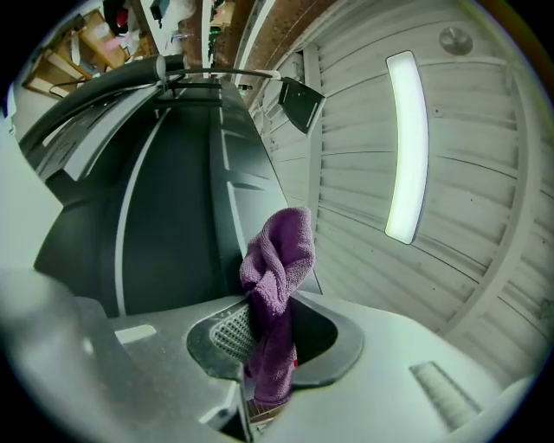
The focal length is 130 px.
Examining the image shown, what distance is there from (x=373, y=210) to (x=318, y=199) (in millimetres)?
842

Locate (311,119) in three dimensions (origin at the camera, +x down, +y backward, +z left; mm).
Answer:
(-255, -272, -84)

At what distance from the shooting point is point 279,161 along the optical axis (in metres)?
2.80

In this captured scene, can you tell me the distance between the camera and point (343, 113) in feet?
3.75

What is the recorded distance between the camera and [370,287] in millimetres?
1190

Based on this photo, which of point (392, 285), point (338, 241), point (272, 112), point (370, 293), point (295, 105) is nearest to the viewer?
point (295, 105)

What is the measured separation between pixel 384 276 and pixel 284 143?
2.76 meters

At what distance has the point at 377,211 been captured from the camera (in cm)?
107.0

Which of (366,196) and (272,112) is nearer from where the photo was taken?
(366,196)

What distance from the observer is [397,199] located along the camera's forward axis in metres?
0.62

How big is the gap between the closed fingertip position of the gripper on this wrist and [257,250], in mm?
31

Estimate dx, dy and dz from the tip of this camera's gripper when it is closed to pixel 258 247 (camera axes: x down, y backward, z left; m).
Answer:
(-0.031, -0.006, 0.010)

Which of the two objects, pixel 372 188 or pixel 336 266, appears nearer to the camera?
pixel 372 188

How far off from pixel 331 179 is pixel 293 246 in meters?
1.70

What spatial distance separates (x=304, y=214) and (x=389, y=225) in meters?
0.89

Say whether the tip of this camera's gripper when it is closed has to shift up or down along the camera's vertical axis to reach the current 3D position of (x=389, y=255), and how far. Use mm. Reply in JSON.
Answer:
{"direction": "down", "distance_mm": 261}

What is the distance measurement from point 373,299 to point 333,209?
1.18 m

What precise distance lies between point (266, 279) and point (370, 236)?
4.777 ft

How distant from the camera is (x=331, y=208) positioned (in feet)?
5.38

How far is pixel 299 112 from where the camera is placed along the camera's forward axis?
0.988 ft

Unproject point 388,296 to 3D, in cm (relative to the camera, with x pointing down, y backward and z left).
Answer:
(75.5, -98.8, -112.5)

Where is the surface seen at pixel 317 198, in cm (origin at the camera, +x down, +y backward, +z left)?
(-34.3, -183.9, -57.8)

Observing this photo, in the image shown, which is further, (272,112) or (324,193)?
(272,112)

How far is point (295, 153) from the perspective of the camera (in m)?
2.17

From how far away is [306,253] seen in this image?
0.10 meters

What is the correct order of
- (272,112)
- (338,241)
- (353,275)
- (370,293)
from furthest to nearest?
1. (272,112)
2. (338,241)
3. (353,275)
4. (370,293)
